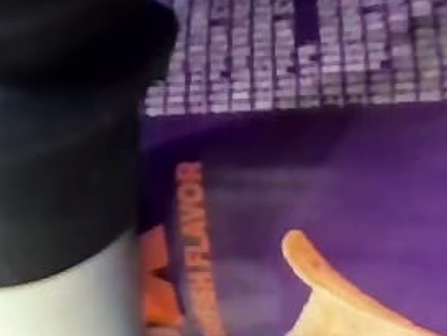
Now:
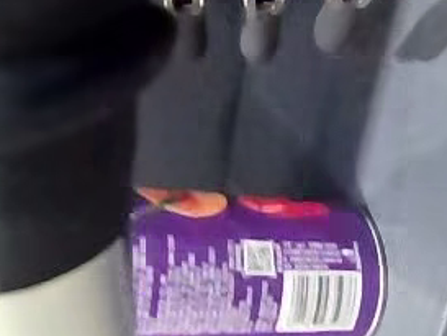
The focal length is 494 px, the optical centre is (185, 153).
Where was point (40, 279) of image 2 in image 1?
on the gripper
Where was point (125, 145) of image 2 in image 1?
on the gripper
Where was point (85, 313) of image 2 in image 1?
on the gripper
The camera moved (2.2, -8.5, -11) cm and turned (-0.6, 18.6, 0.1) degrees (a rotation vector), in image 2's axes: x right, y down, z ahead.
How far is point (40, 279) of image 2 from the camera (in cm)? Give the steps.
Match in image 1: it moves with the camera, so can't triangulate
Depth by eye ~ 6.5 cm
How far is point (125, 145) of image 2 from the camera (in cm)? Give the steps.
Match in image 1: it moves with the camera, so can't triangulate
Depth by eye ~ 6.5 cm
